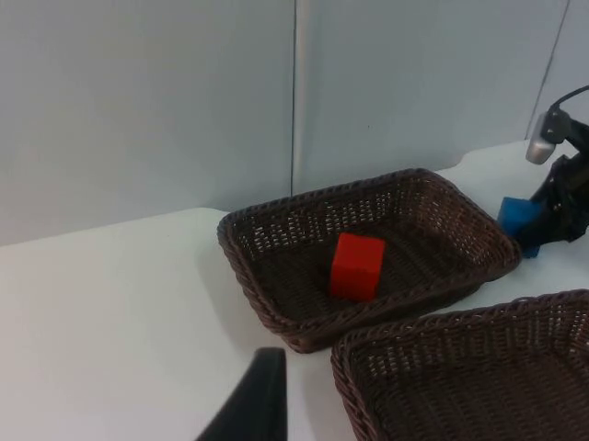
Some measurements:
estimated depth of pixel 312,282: 24.3 inches.
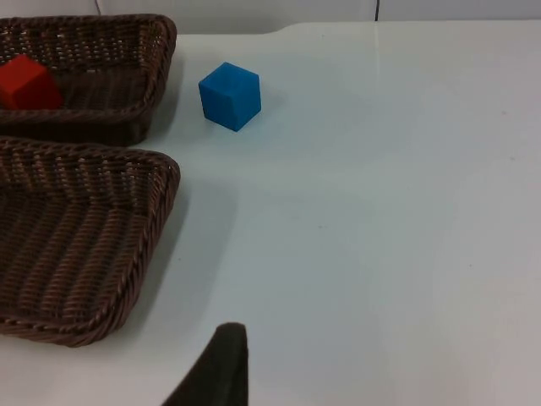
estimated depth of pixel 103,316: 14.7 inches.
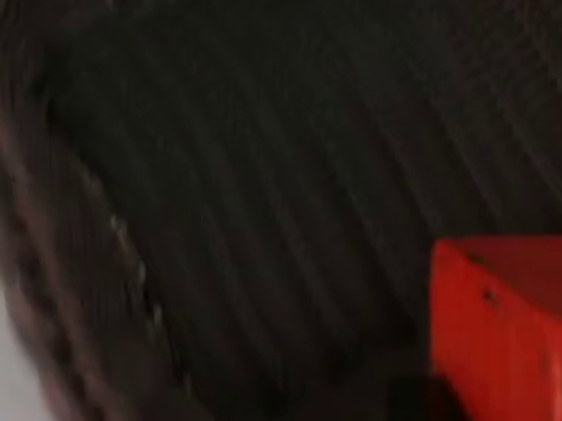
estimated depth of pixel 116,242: 11.0 inches.
